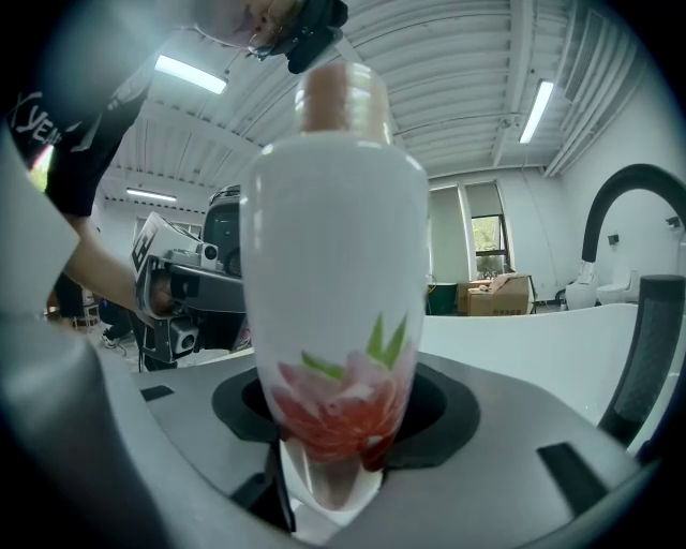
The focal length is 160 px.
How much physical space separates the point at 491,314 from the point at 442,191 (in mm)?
2605

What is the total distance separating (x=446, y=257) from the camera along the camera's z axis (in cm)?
290.8

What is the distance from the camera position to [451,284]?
91.60 inches

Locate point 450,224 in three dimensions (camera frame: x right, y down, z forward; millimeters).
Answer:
(2164, -960, 2838)

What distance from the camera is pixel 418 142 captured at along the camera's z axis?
2065mm

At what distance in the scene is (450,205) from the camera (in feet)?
9.236

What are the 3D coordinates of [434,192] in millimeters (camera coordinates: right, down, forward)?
(1935, -1689, 2954)

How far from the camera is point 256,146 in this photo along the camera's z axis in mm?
1964

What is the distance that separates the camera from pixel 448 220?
285.6 centimetres

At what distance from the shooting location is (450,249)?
2.862 m

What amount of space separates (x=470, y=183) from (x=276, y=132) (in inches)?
143.35

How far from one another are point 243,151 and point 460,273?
437.1 centimetres

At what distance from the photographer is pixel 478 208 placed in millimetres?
2575

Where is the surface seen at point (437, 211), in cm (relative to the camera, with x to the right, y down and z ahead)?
(195.8, -125.2, 295.3)

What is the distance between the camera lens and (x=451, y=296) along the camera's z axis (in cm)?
235.7

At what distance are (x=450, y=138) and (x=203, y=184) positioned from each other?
16.088 feet

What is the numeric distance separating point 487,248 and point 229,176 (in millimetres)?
5458
